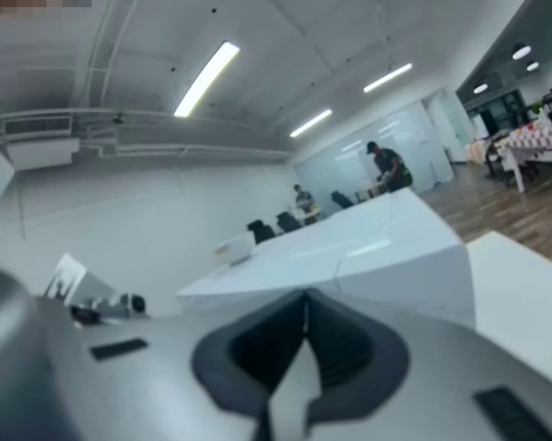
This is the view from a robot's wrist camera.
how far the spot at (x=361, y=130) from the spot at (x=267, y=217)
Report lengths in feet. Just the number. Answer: 11.8
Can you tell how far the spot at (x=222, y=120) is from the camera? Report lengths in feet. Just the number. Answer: 9.8
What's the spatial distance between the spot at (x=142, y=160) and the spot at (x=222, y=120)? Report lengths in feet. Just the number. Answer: 5.3
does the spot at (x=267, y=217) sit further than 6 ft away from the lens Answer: yes
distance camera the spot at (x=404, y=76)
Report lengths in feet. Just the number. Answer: 10.3
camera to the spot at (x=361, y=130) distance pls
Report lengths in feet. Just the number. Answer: 14.2
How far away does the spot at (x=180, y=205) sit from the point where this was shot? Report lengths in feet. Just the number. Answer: 10.4
